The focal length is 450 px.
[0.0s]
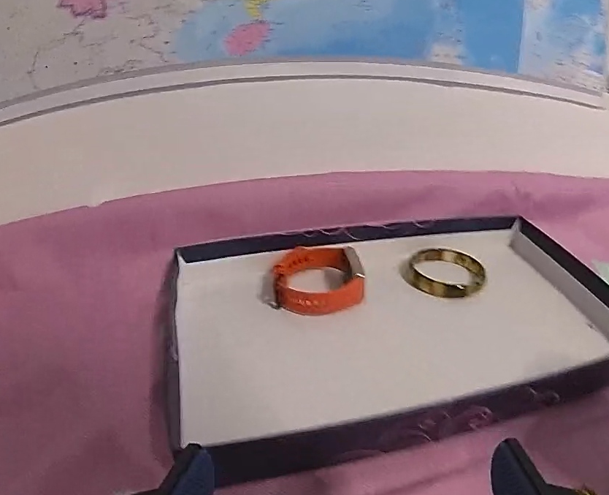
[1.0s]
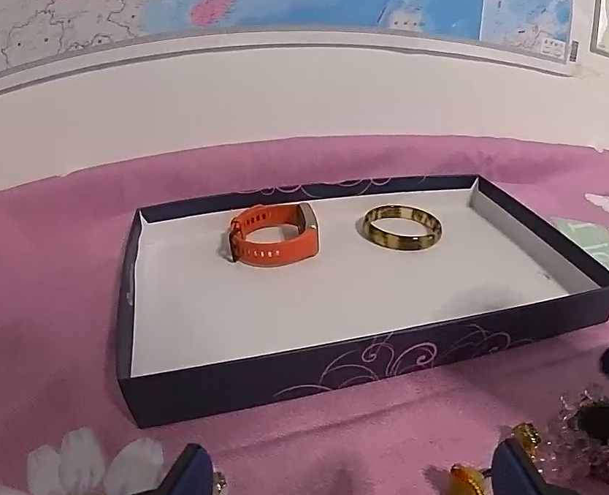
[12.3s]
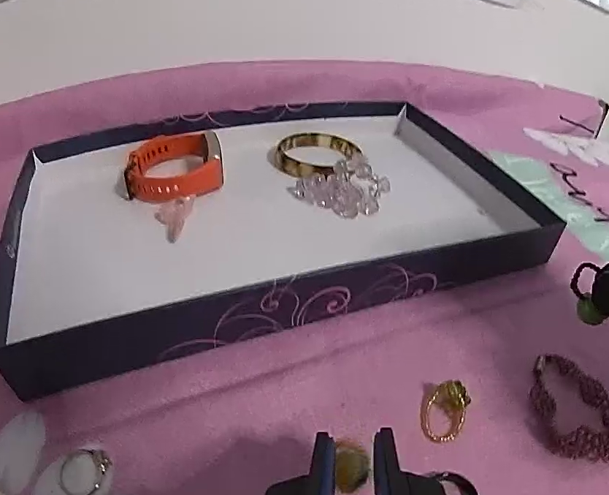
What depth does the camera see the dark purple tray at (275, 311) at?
around 18.1 centimeters
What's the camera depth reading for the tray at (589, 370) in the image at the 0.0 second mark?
around 20.3 centimeters
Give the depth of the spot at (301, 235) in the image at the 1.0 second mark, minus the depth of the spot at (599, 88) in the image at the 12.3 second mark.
-27.3 centimeters
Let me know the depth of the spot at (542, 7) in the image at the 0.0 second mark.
around 38.6 centimeters
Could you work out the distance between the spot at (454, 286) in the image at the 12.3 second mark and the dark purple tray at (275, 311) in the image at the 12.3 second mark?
around 10.0 centimeters
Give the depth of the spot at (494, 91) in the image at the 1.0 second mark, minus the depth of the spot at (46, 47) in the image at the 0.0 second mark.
14.1 centimeters
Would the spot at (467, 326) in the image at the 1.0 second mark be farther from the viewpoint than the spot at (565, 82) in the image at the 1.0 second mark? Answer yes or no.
no
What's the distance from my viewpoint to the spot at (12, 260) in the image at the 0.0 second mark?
around 36.3 centimeters
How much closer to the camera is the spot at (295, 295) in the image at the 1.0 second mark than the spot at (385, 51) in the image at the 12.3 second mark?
16.0 centimeters
